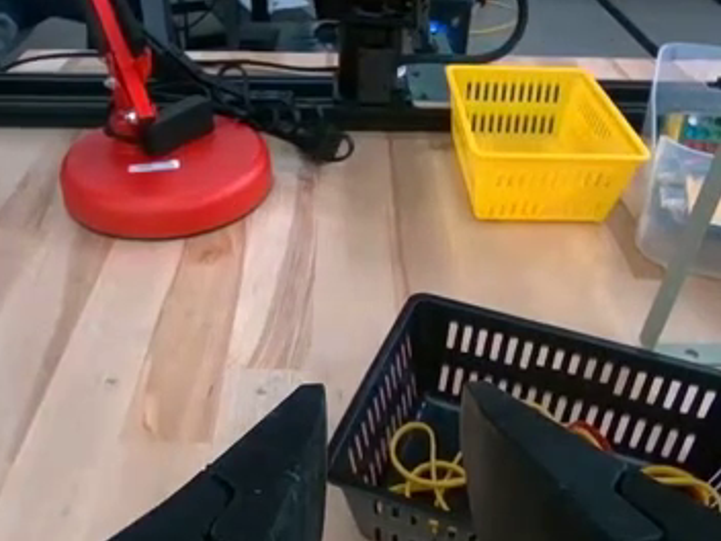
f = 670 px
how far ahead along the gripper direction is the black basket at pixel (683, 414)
about 14.9 centimetres
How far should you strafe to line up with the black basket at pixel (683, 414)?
right by 13.1 centimetres
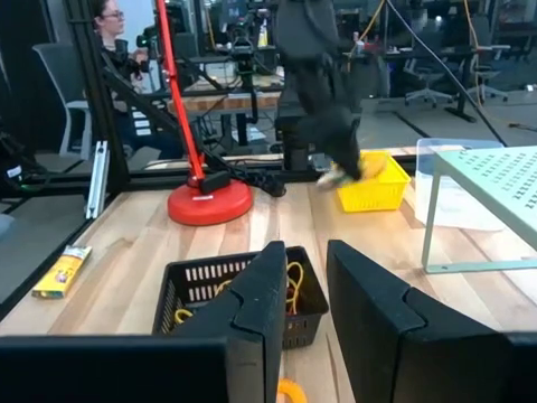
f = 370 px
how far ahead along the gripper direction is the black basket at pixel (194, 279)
about 25.3 centimetres
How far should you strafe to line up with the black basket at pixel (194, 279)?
left by 10.4 centimetres
